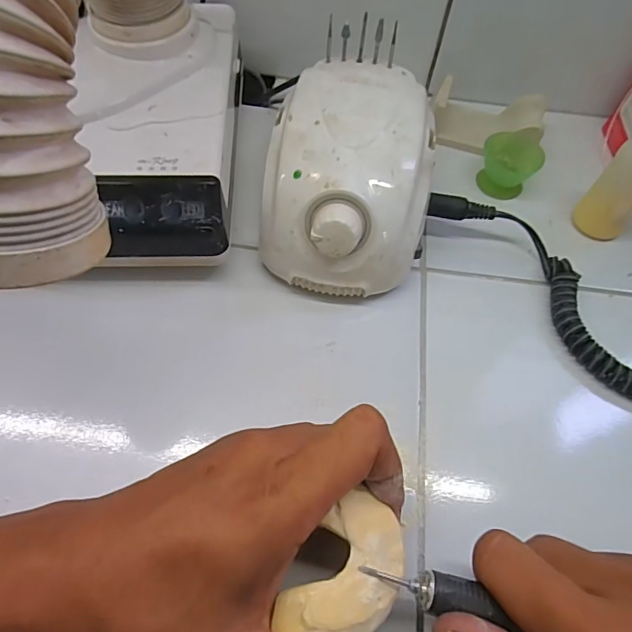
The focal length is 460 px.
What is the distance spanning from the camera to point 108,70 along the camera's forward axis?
0.293 m

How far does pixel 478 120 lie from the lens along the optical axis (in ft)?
1.270

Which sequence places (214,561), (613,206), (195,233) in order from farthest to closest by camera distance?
1. (613,206)
2. (195,233)
3. (214,561)

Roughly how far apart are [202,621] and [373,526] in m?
0.075

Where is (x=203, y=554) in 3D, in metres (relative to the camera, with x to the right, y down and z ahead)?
(-0.041, 0.088, 0.169)

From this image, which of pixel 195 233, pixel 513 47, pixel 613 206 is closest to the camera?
pixel 195 233

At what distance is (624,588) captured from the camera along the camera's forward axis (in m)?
0.164

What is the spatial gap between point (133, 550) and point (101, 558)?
0.039 ft

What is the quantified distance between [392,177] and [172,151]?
12.9 cm

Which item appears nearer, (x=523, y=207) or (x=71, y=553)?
(x=71, y=553)

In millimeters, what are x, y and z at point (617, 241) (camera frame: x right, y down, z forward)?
(223, -55, 340)

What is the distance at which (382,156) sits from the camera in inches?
10.31

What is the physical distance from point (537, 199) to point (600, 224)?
0.050 meters

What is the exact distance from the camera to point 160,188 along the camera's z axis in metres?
0.258

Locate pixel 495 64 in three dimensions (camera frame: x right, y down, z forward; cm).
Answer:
(16.6, -23.3, 42.6)

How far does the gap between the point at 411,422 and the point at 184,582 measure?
0.473ft

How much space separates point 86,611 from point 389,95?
29.6 cm

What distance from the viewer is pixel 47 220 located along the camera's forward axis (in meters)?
0.161

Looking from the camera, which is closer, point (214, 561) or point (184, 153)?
point (214, 561)

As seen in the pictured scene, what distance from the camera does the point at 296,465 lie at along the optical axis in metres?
0.178

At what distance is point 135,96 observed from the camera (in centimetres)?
29.1

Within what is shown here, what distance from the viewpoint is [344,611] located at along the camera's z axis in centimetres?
18.1
